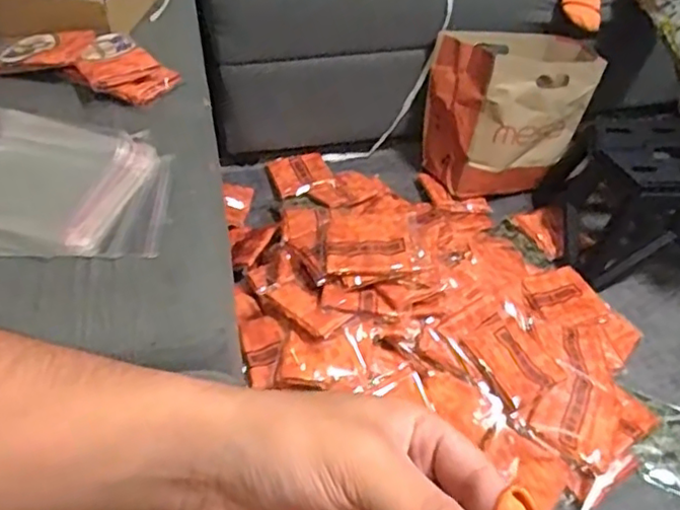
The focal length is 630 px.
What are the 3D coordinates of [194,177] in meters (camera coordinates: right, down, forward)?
(-0.161, -0.086, 0.696)

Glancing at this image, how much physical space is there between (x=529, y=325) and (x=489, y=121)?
0.395 m

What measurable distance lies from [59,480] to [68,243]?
0.411 m

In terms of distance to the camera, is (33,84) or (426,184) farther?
(426,184)

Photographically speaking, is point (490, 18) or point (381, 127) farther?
point (381, 127)

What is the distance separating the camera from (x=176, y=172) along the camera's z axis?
70.3 centimetres

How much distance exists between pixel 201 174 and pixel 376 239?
1.075 feet

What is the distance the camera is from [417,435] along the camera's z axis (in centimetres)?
25.5

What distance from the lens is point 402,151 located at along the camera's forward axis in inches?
54.90

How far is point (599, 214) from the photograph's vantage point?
3.705 ft

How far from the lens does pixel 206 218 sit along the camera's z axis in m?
0.648

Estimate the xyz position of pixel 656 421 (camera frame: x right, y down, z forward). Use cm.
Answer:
(47.9, 25.1, 94.7)

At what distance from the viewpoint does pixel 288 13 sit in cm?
114.2

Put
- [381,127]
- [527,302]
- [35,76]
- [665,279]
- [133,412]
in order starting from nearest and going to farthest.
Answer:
[133,412] → [35,76] → [527,302] → [665,279] → [381,127]

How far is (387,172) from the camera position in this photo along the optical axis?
1419 millimetres

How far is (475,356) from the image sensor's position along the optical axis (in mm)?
918

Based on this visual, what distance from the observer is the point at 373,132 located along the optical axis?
135.7cm

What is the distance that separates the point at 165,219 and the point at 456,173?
2.491ft

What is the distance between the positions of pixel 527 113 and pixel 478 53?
16.3cm

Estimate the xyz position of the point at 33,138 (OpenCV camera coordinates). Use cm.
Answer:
(-34.3, -13.1, 71.0)

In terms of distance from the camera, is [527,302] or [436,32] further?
[436,32]

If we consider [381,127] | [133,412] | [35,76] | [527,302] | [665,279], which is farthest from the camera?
[381,127]

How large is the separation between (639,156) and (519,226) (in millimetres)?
258
